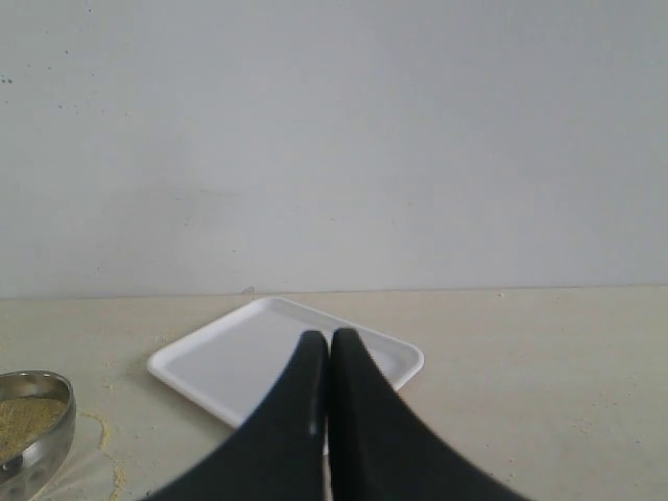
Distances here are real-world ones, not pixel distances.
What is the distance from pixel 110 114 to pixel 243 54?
7.69 inches

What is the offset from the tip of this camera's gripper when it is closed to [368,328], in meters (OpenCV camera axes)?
(0.044, 0.087, 0.495)

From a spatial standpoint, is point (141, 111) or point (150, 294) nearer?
point (141, 111)

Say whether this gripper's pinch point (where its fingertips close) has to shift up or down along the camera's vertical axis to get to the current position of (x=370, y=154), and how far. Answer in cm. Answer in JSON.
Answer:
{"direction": "up", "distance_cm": 12.5}

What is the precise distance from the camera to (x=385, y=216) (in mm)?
670

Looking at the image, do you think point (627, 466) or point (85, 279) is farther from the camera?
point (85, 279)

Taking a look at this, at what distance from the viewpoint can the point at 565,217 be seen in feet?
2.11

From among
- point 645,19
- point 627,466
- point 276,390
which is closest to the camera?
point 276,390

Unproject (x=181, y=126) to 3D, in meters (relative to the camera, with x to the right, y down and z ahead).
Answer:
(-0.193, -0.131, 0.661)

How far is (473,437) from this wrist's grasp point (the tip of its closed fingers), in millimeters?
366

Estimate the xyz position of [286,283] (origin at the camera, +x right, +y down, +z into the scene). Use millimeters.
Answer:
(-64, 76, 722)

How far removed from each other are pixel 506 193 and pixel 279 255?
1.010 feet

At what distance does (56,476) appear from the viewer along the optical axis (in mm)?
431

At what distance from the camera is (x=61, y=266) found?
2.478ft

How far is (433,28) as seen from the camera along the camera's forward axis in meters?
0.58

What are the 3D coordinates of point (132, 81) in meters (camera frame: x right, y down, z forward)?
(-0.250, -0.184, 0.649)

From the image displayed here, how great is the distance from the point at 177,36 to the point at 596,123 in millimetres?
503

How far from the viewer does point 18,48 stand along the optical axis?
2.134ft

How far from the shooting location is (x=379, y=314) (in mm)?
645

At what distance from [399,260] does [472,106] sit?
216mm

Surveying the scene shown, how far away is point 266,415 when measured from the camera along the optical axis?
3.17 inches

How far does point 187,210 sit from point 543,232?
18.38 inches

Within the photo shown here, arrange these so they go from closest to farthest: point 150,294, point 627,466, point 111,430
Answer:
point 627,466 → point 111,430 → point 150,294

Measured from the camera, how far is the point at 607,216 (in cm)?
63.8

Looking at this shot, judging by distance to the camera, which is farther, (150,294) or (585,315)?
(150,294)

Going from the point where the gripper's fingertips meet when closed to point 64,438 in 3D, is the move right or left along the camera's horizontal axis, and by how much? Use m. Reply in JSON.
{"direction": "left", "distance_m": 0.210}

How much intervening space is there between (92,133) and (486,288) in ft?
1.83
